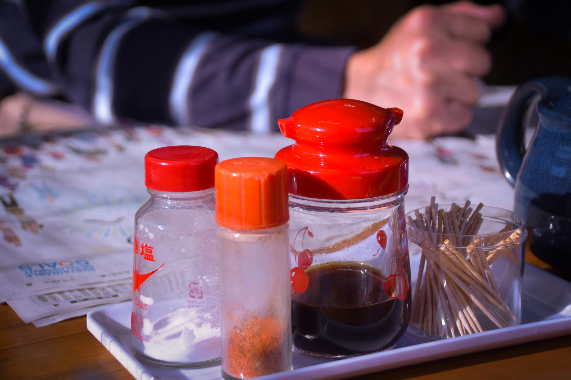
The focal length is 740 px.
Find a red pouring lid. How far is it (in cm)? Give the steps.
Pixel: (344, 150)
Opposite edges: (281, 149), (407, 158)
Span in pixels = √((407 - 281)² + (158 - 149)²) = 126 px
True span ≈ 6.0 cm
Distance from the camera = focal length · true span / span in pixels = 740 · 6.0 / 126 = 35.2 cm
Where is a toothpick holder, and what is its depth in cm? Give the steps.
Pixel: (465, 269)
Opposite edges: (456, 335), (467, 202)
Span in pixels = √((467 - 456)² + (335 - 202)²) = 133 px
True span ≈ 7.0 cm
Distance from the camera = focal length · true span / span in pixels = 740 · 7.0 / 133 = 38.9 cm
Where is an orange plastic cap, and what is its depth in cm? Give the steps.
Pixel: (251, 193)
Opposite edges: (216, 192), (287, 194)
Span in pixels = √((287 - 216)² + (194 - 192)²) = 71 px
True span ≈ 3.2 cm
Distance from the camera = focal length · true span / span in pixels = 740 · 3.2 / 71 = 33.4 cm
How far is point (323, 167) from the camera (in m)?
0.352
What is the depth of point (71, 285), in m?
0.447
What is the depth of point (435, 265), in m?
0.385
